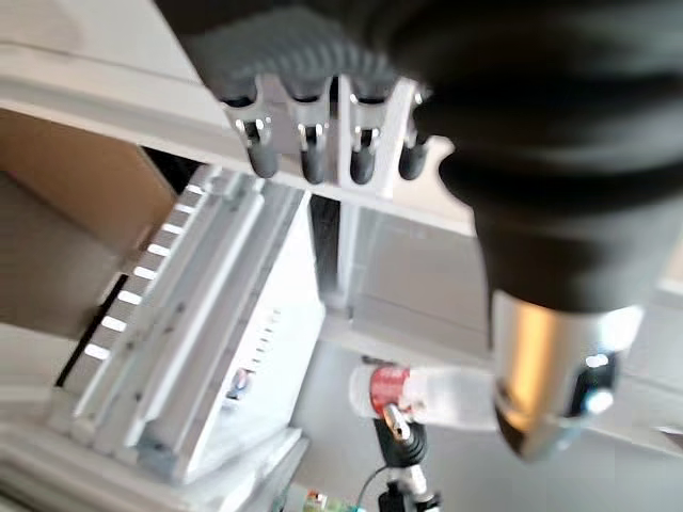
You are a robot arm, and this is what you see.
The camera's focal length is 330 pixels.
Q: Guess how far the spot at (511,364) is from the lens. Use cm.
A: Roughly 8.6cm from the viewpoint.
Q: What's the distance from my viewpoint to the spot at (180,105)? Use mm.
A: Close to 315mm.
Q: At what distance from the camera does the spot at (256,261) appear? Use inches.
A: 15.3in, roughly.
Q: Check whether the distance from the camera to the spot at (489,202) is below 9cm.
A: yes
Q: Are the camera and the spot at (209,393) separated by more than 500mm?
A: no
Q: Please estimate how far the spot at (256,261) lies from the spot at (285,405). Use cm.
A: Around 65.8cm, point to point.
